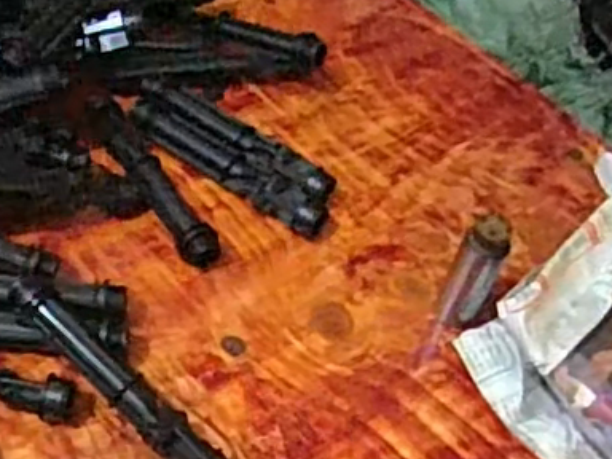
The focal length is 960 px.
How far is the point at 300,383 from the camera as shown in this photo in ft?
1.709

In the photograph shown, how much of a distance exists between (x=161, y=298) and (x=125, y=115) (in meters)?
0.145

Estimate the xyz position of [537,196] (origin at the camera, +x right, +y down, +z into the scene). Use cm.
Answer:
(14.8, -2.0, 64.4)

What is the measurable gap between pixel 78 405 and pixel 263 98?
0.278 meters

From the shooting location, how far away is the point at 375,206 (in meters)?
0.616

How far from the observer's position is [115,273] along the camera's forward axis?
549 millimetres

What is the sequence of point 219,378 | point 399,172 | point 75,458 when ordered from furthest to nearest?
point 399,172
point 219,378
point 75,458

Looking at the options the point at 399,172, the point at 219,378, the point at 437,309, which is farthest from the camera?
the point at 399,172

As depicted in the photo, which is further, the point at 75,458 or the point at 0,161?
the point at 0,161

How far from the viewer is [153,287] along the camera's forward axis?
0.545 m

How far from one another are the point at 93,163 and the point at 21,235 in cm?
6.7

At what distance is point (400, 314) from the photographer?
22.18 inches

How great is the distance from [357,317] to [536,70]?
340 mm

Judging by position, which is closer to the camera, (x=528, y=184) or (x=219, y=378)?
(x=219, y=378)

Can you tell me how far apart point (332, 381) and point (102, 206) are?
7.10 inches

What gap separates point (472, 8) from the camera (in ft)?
2.684

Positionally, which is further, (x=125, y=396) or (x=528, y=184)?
(x=528, y=184)

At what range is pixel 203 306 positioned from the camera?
544 millimetres

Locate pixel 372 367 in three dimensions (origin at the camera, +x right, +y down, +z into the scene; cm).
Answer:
(3.6, 7.6, 53.7)

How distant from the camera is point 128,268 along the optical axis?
1.816ft

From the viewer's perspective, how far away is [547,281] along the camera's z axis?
1.544 ft

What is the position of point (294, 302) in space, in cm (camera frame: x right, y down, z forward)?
(-0.7, 4.2, 55.8)

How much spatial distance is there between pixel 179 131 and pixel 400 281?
6.74 inches
